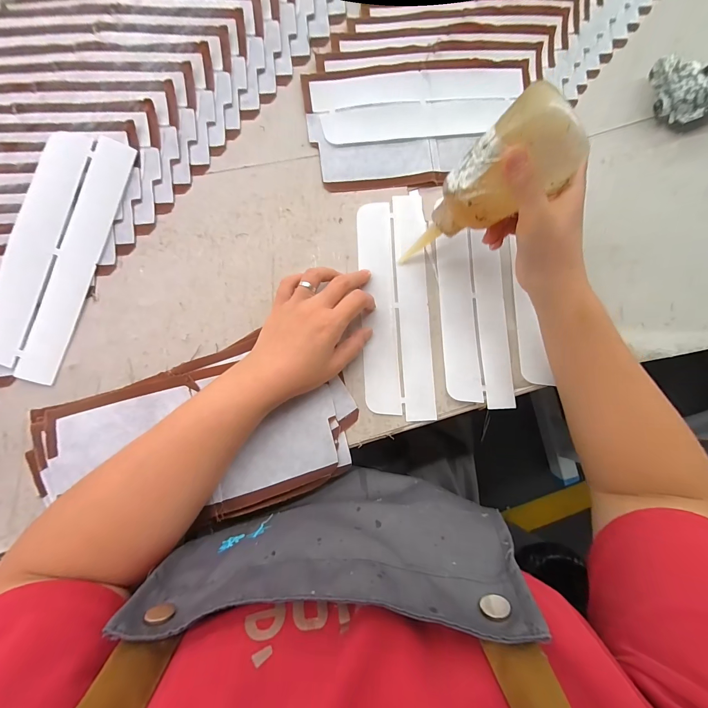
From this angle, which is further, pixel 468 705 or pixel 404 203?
pixel 404 203

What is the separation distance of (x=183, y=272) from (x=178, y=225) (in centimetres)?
4.8

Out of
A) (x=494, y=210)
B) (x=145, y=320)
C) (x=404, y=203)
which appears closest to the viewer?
(x=494, y=210)

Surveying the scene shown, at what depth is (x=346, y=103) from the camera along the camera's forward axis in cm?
33.3

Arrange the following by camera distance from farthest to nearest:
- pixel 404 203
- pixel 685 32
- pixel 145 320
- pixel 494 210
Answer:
pixel 685 32, pixel 404 203, pixel 145 320, pixel 494 210

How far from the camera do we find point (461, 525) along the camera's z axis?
0.703 ft

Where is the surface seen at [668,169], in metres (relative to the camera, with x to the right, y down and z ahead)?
(0.368, -0.216, 0.374)

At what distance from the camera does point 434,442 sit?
0.481 metres

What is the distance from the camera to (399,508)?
0.764 feet

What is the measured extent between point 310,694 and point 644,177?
0.556 meters

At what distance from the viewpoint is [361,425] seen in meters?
0.307

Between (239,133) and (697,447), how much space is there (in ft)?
1.608

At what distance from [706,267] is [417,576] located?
471mm

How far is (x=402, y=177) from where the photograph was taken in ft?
1.099

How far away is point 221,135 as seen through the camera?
0.319 m

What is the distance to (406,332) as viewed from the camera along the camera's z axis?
1.060 ft

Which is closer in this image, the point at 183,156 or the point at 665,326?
the point at 183,156

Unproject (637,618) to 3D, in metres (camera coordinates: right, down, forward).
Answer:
(0.157, 0.147, 0.177)

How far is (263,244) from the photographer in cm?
31.8

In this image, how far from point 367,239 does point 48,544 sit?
34.7 cm

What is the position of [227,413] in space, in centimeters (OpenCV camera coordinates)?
(-9.7, 4.6, 24.4)

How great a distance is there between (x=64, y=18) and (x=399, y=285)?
40.0 centimetres
